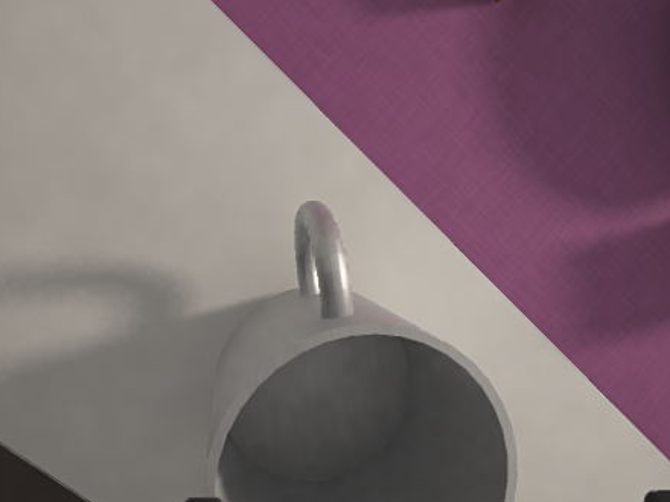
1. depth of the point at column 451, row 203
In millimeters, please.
around 304 millimeters
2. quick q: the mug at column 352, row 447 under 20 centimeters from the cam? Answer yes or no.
no
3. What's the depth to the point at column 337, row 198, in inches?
around 11.7 inches
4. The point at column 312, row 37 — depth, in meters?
around 0.291 meters
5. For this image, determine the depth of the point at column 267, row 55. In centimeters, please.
around 28.9 centimeters
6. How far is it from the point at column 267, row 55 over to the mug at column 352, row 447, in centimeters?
around 17.9 centimeters
